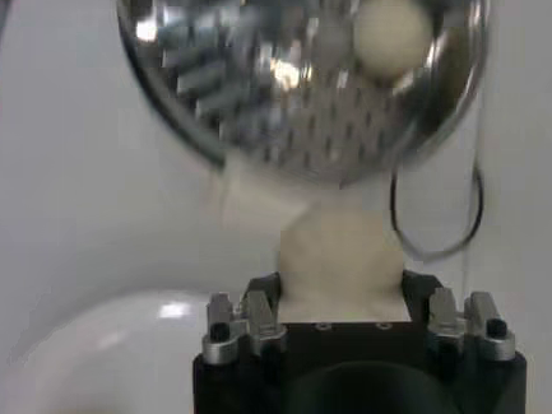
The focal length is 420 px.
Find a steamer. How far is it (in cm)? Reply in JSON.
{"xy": [296, 61], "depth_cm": 36.9}
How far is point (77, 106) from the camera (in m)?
0.446
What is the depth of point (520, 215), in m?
0.529
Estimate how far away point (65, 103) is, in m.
0.443
